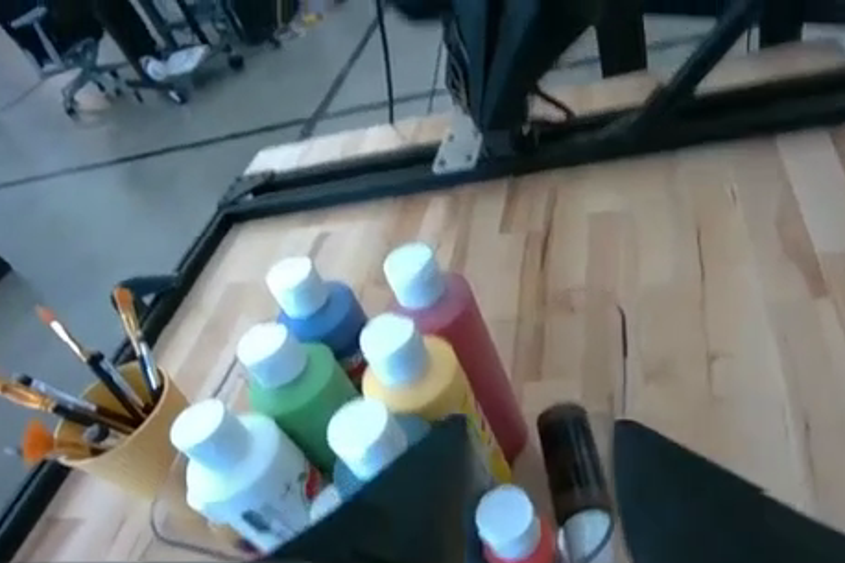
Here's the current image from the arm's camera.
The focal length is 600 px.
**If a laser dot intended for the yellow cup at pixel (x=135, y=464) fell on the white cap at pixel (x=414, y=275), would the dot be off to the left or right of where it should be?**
Right.

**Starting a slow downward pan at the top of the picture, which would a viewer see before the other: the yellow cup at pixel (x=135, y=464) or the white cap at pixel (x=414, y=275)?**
The white cap.

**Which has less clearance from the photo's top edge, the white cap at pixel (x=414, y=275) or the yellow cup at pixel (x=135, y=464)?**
The white cap.

